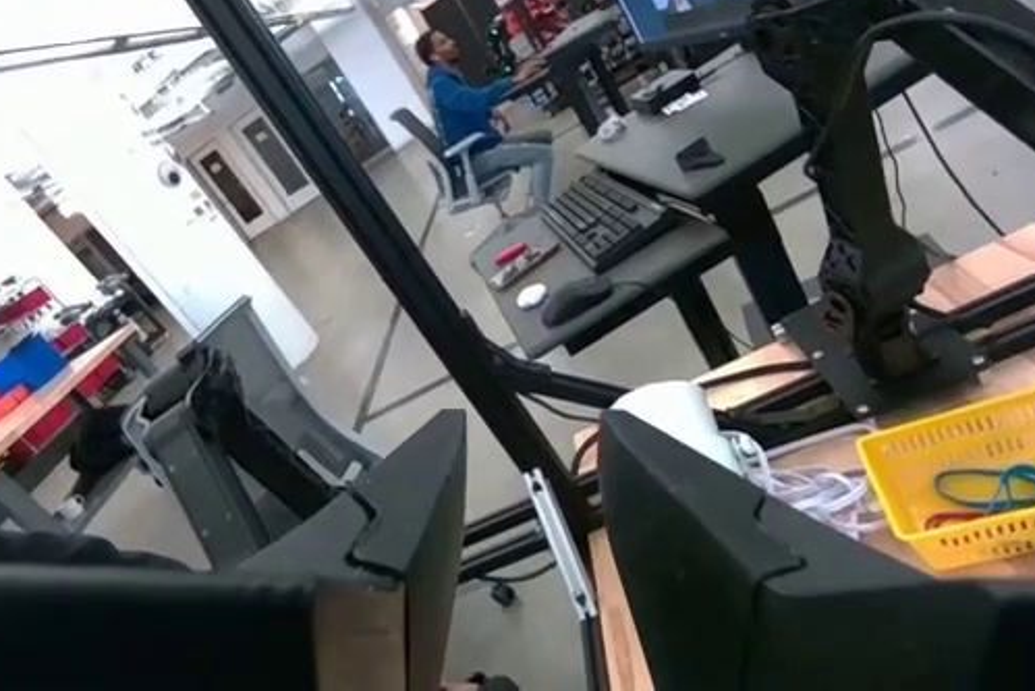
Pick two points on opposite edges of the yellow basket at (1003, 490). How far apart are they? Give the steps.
True size: about 11.9 cm
Edges: (985, 402), (1016, 552)
Apparent size = sqrt((1016 - 985)^2 + (552 - 402)^2) = 153 px
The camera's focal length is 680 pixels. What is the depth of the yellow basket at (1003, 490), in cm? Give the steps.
Depth = focal length * true size / apparent size = 680 * 11.9 / 153 = 52.9 cm
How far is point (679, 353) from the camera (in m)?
2.308
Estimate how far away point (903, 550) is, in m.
0.533
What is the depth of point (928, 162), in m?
2.461
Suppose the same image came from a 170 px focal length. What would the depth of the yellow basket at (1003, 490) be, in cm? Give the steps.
Depth = focal length * true size / apparent size = 170 * 11.9 / 153 = 13.2 cm
